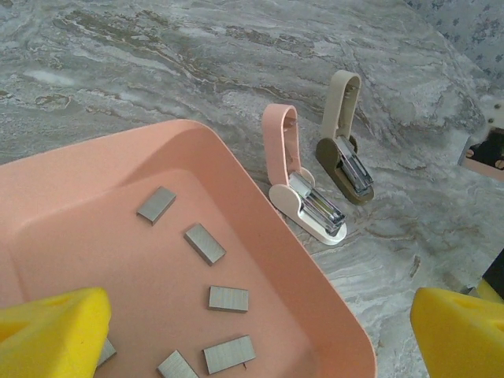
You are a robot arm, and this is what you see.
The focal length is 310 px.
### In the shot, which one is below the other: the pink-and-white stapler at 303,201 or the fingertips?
The fingertips appear below the pink-and-white stapler at 303,201 in the shot.

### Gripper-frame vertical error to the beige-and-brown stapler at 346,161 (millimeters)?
It's 21 millimeters down.

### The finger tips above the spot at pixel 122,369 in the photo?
Yes.

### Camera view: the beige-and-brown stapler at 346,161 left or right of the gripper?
Right.

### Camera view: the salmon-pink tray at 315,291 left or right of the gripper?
Right.

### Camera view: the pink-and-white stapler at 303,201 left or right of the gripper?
Right.

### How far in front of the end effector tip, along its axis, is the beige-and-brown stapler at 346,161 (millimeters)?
Looks like 181 millimeters.

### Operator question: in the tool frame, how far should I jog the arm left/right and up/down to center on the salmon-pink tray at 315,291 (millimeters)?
You'd move 31 millimeters right and 54 millimeters down.

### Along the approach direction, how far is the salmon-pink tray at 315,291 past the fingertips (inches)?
2.4 inches ahead.

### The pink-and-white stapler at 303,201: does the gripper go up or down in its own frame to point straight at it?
Shift down.

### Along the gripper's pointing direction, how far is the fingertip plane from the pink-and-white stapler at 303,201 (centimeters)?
That'd be 13.0 centimeters.

